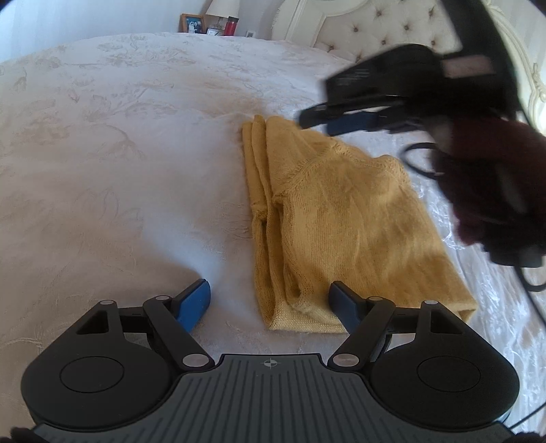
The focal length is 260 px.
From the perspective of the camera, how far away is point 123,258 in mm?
119

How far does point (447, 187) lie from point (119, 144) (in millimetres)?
256

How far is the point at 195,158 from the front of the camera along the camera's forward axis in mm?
202

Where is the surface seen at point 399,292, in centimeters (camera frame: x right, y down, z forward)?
(8.4, 4.2, 14.6)

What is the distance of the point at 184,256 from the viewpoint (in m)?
0.14

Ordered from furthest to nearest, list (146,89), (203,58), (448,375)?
(203,58) → (146,89) → (448,375)

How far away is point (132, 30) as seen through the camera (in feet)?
2.80

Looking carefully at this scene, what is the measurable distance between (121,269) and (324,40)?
139.1cm

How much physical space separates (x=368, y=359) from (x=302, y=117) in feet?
0.51

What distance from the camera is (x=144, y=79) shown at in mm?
293

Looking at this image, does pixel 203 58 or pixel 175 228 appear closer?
pixel 175 228

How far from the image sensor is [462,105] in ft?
0.34

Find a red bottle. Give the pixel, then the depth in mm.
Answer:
(231, 25), 988 mm

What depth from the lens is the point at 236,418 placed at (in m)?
0.04

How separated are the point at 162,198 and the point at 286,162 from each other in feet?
0.33

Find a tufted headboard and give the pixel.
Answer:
(392, 30)

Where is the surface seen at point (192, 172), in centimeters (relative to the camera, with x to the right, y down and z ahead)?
(-6.0, -4.3, 18.9)

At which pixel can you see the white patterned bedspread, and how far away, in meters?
(119,153), 0.176 meters

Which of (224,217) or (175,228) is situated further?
(224,217)

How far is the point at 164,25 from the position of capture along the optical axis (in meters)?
0.99

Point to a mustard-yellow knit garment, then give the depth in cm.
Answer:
(341, 222), 16.6 cm
